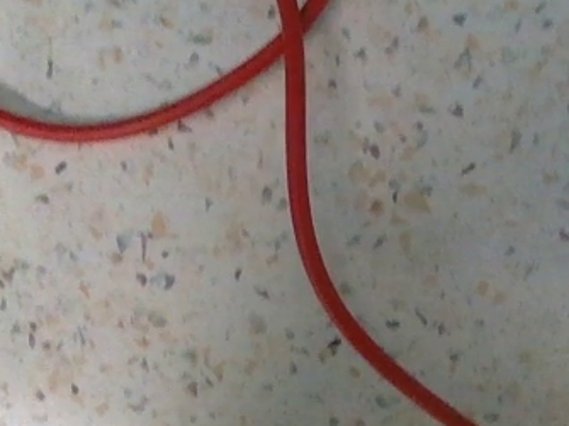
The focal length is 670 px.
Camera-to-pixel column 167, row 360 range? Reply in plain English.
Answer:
I'd say 11.8 cm.
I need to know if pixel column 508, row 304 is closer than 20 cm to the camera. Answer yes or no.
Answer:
Yes.
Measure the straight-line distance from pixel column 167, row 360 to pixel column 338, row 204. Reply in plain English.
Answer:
Best guess: 4.0 cm.
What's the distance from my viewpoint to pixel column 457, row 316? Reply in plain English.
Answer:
That's 11.1 cm.
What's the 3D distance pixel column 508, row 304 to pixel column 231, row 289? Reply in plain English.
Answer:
The distance is about 4.8 cm.
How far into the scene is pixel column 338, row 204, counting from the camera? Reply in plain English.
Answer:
It's about 11.4 cm away.
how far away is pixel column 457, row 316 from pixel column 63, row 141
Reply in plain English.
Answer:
I'd say 7.4 cm.
